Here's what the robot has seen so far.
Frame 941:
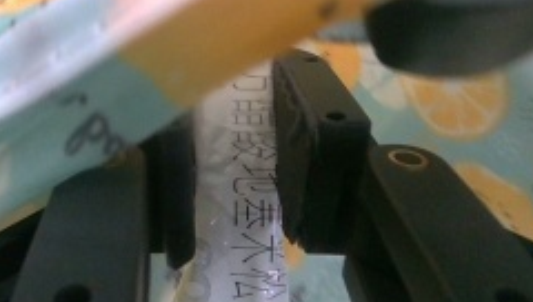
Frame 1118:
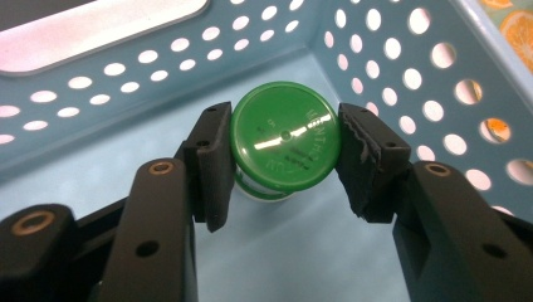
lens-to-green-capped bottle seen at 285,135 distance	0.086 m
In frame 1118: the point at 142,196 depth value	0.064 m
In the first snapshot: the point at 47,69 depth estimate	0.069 m
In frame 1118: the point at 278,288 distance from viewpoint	0.133 m
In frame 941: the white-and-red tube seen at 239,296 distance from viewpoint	0.088 m
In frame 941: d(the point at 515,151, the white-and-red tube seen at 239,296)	0.168 m
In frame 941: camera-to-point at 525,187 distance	0.210 m
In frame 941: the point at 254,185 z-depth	0.095 m
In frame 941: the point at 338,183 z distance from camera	0.085 m
